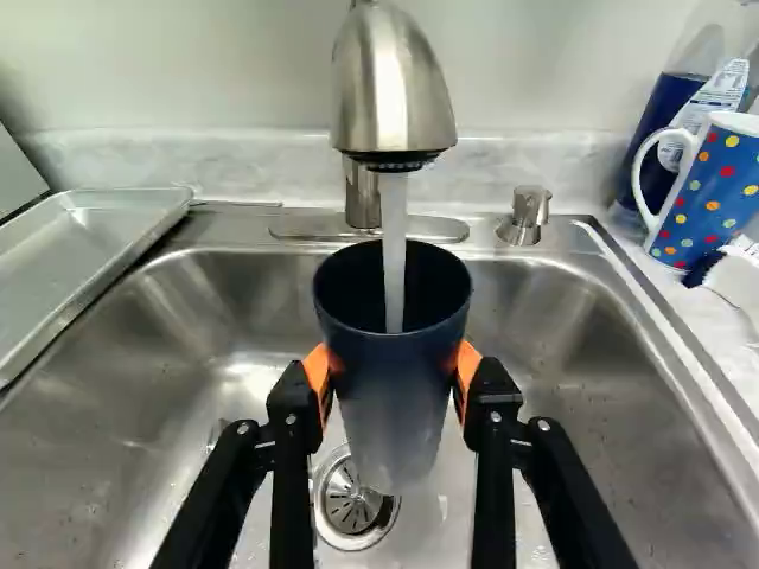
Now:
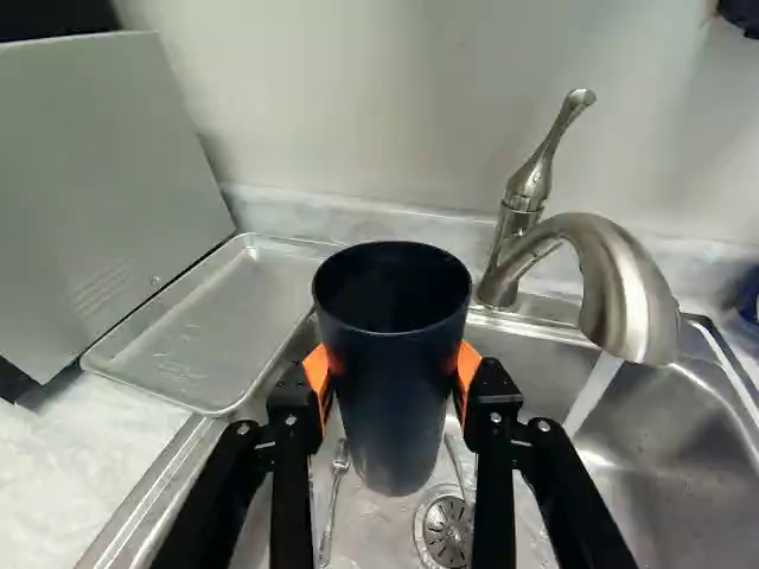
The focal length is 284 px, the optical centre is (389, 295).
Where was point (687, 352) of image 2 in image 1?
[571, 249]
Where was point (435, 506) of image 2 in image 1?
[339, 470]
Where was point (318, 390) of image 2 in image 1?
on the gripper
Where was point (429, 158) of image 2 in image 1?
[263, 58]
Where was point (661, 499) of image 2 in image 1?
[564, 409]
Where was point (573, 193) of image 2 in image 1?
hidden
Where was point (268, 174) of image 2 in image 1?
[78, 111]
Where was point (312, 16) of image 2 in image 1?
out of view
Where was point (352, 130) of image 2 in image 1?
[159, 31]
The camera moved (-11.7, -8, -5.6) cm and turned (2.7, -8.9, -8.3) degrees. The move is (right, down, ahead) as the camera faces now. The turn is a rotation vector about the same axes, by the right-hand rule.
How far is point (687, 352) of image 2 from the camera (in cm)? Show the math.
In image 1: (571, 249)
Lens distortion: too large to triangulate
Depth by eye: about 36.2 cm
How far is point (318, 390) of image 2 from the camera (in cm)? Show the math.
In image 1: it moves with the camera, so can't triangulate
Depth by eye: about 13.9 cm
